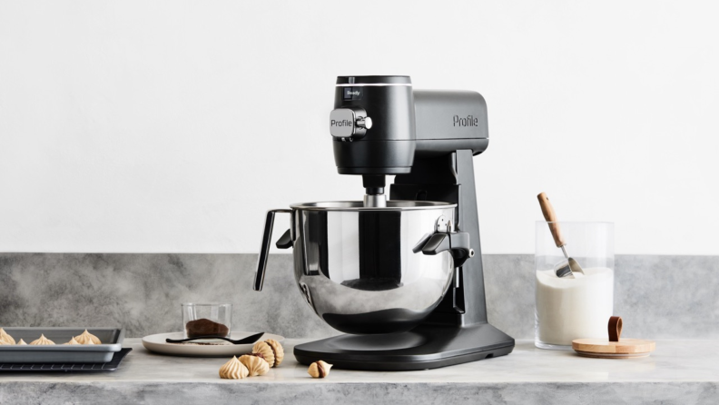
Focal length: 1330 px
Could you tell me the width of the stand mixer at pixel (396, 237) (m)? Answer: 0.31
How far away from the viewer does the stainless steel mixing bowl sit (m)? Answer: 1.89
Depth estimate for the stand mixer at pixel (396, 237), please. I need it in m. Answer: 1.89
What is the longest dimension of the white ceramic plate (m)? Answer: 0.21
